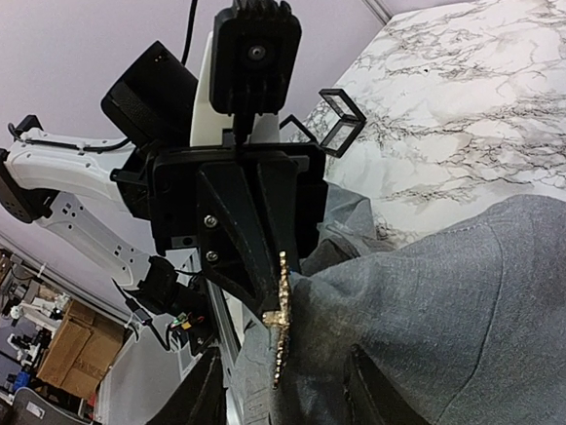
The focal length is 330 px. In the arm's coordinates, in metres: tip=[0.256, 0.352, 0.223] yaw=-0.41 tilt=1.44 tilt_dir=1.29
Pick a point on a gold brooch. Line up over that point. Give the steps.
Gold brooch: at (279, 320)
Where the gripper would land: (293, 365)
Gap right in the picture ≈ 0.008 m, after correcting for the viewing angle (in raw pixels, the point is left of the landing spot)
Gap up in the picture ≈ 0.008 m
Picture right, in the arm's axes = (cos(yaw), sin(yaw)) = (cos(-0.41), sin(-0.41)) = (0.917, -0.399)
Picture up, in the arm's axes = (-sin(yaw), cos(yaw)) = (0.399, 0.917)
Move = gap right × picture right + gap up × picture up = 0.008 × (0.917, -0.399) + 0.008 × (0.399, 0.917) = (0.011, 0.004) m
New position = tip + move = (0.256, 0.352) + (0.011, 0.004) = (0.267, 0.356) m
Distance to move = √(0.011² + 0.004²) = 0.012 m
Lined up to begin with (within 0.02 m)? 0.012 < 0.02, so yes
